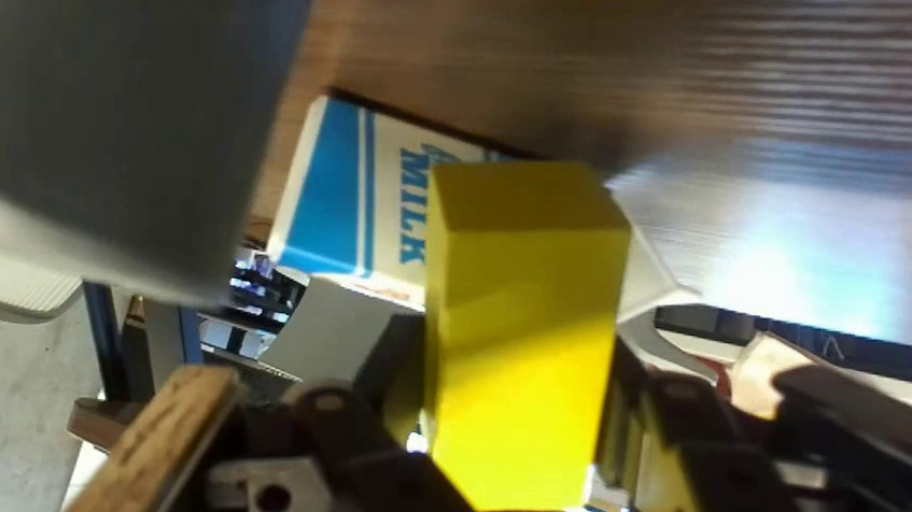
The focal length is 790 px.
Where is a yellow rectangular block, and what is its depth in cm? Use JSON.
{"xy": [529, 338], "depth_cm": 13.9}
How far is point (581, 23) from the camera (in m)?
0.126
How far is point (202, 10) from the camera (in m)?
0.064
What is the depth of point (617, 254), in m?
0.133
